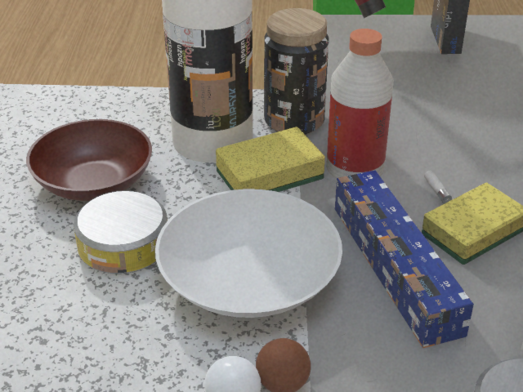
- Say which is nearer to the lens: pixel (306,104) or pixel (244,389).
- Pixel (244,389)
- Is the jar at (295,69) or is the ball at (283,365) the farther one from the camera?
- The jar
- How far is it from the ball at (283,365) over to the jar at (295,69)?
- 14 in
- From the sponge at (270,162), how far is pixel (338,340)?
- 9 in
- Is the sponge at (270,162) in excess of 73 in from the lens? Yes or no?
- No
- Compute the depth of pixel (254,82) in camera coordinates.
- 92 in
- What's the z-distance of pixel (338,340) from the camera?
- 29 in
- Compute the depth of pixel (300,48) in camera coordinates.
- 35 in
